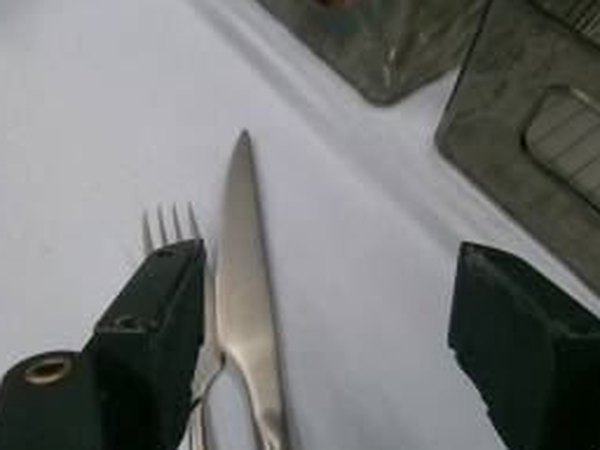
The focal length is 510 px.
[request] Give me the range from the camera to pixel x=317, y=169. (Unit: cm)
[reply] Depth: 21.5 cm.
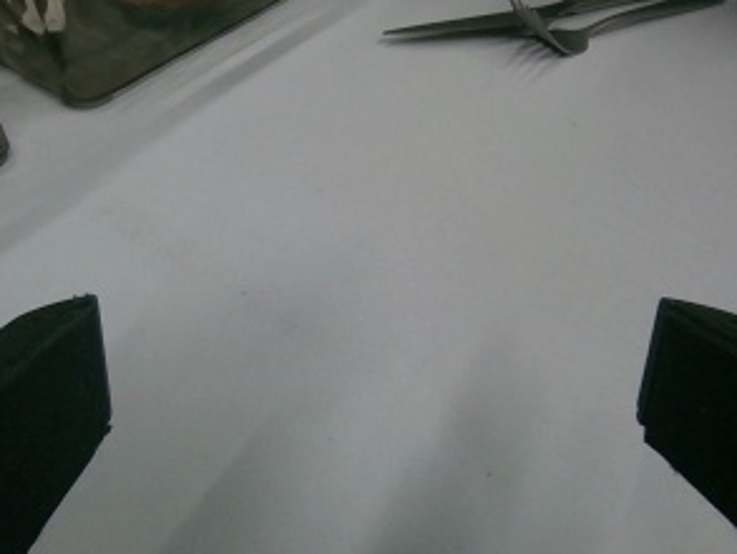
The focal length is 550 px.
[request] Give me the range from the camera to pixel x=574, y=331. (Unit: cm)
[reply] Depth: 17.0 cm.
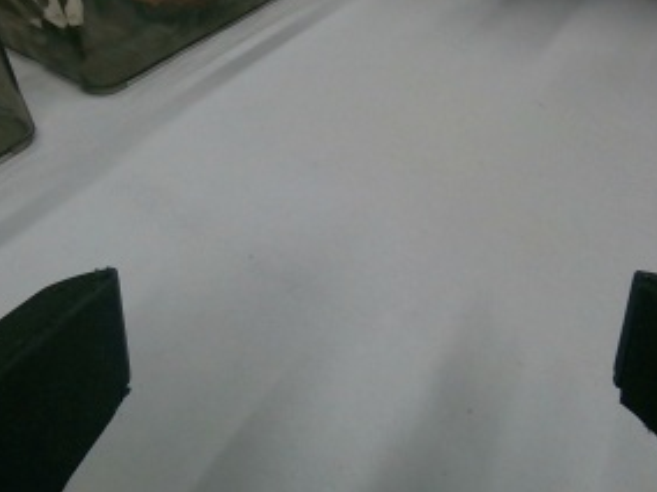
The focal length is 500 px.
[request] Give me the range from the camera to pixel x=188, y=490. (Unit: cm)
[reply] Depth: 11.9 cm.
